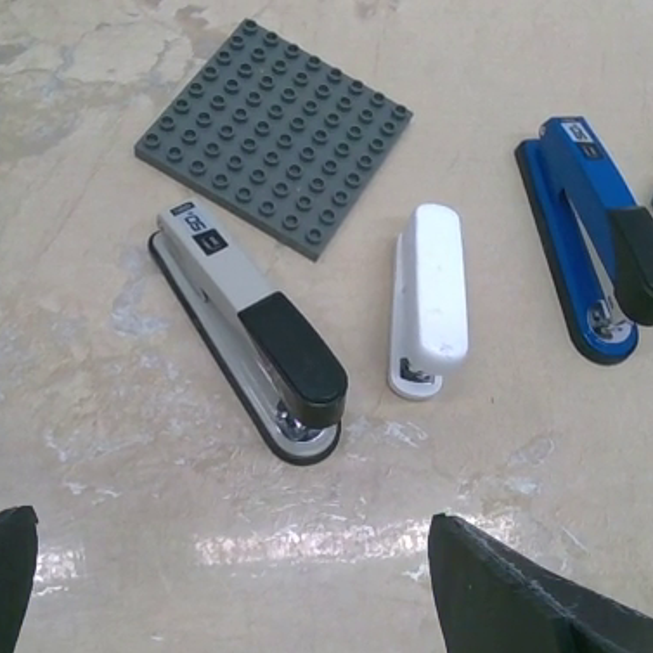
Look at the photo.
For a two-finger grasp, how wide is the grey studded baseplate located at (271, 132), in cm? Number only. 12.6
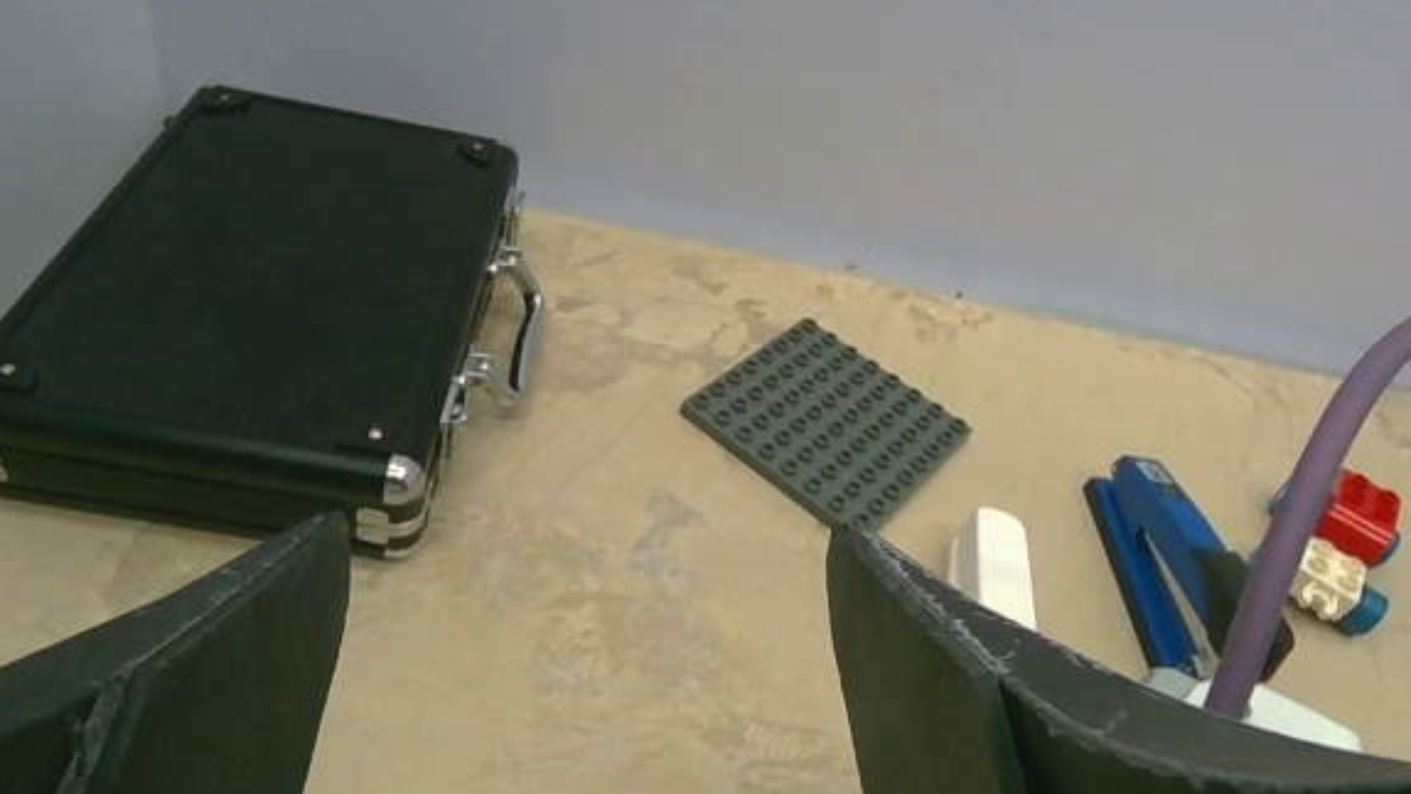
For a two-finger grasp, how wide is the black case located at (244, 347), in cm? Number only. 24.3
